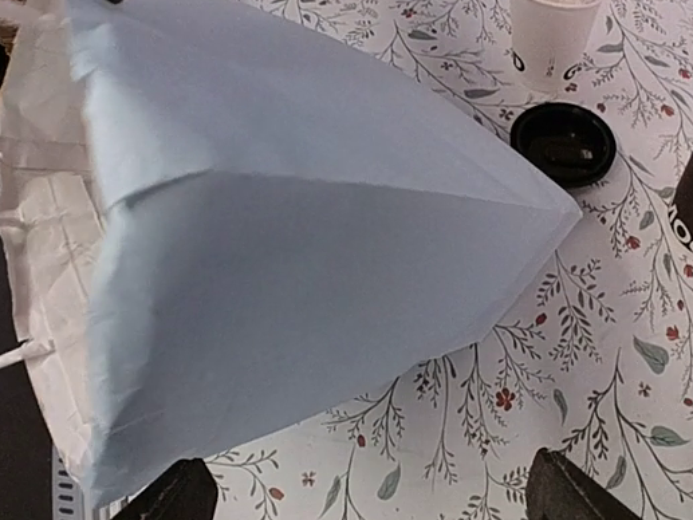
1. Distance of the spot at pixel (389, 504) from the lens? Tell me briefly.
Maybe 26.8 centimeters.
2. Let me know the depth of the spot at pixel (350, 26). Answer in a sentence.
It's about 48.2 centimeters away.
3. Is the spot at pixel (670, 416) less than 10 centimeters from the camera?
nope
4. does the spot at pixel (615, 363) sit further than 10 centimeters away from the lens
yep
5. Need depth of the spot at pixel (538, 335) from the camera. Tell me briefly.
Depth: 29.6 centimeters.
6. Work out how far the spot at pixel (472, 373) is from the camera's viewpoint. Tell me briefly.
Roughly 29.5 centimeters.
